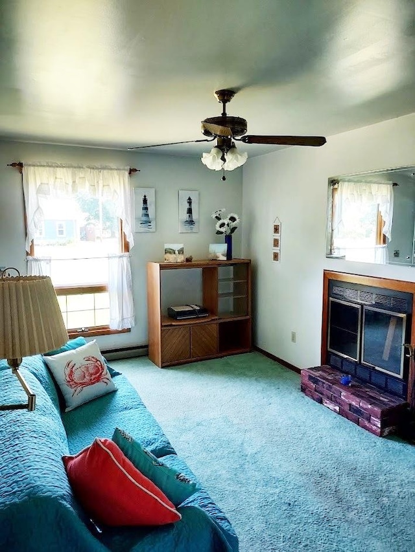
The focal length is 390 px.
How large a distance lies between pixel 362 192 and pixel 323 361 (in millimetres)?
1721

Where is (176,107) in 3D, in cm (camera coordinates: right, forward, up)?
(-23, 282, 122)

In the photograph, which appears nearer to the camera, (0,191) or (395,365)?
(395,365)

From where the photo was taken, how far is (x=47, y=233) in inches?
168

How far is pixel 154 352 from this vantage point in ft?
15.3

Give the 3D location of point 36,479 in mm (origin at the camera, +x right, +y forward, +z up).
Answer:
(-535, 1227, -639)

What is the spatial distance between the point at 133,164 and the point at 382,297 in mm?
3082

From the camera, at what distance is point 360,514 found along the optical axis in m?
2.21

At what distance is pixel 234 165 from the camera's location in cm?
253

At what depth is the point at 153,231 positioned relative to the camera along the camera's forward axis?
481 cm

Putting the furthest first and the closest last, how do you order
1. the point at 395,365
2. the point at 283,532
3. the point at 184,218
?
the point at 184,218, the point at 395,365, the point at 283,532

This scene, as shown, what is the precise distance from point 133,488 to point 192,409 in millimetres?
2244

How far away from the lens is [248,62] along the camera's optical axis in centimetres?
201

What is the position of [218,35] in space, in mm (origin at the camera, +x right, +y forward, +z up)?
(50, 1718, 1057)

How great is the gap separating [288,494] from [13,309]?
2.02 meters

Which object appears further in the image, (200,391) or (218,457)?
(200,391)

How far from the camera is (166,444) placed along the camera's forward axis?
83.8 inches

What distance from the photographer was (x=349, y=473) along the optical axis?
8.46 feet

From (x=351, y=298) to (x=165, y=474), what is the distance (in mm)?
2675

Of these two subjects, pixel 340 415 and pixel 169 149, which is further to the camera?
pixel 169 149

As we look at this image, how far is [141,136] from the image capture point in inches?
150

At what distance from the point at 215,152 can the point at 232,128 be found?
188mm

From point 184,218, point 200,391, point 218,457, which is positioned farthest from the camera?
point 184,218
